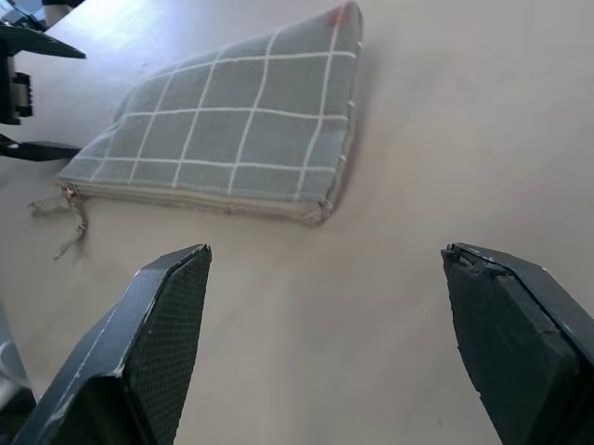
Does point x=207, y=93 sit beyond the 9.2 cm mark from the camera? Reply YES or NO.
YES
